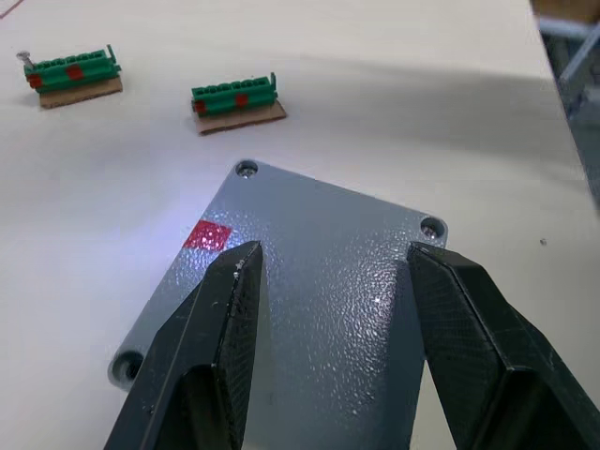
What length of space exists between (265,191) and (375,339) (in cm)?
5.6

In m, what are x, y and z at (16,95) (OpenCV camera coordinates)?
(-0.175, -0.080, 0.222)

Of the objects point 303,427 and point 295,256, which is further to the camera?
point 295,256

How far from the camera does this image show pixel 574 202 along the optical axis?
0.630ft

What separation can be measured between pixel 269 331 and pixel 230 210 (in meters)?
0.041

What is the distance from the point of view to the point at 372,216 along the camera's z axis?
0.115 m

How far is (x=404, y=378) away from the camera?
8.8cm

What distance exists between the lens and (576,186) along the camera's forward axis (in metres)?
0.199

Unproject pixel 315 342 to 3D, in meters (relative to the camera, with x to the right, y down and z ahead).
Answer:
(0.004, 0.030, 0.092)

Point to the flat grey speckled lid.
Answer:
[309,310]

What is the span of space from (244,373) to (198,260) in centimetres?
4.4

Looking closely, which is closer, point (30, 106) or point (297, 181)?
point (297, 181)

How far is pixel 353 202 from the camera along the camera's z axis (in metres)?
0.118

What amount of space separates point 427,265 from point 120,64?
0.247 m

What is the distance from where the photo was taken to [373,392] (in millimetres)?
91

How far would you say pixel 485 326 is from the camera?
62 millimetres

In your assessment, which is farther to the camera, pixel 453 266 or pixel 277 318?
pixel 277 318

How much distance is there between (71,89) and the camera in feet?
0.722
